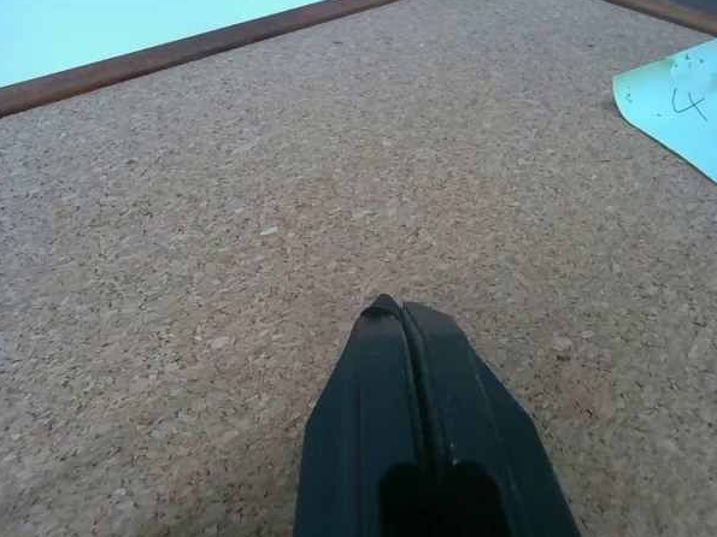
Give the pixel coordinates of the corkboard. (215, 285)
